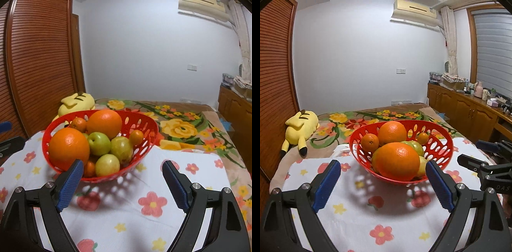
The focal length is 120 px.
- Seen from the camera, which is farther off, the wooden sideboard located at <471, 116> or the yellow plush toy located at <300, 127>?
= wooden sideboard
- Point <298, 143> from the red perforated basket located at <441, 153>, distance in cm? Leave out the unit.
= 82.1
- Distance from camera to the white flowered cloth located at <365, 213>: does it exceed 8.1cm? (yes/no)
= Yes.
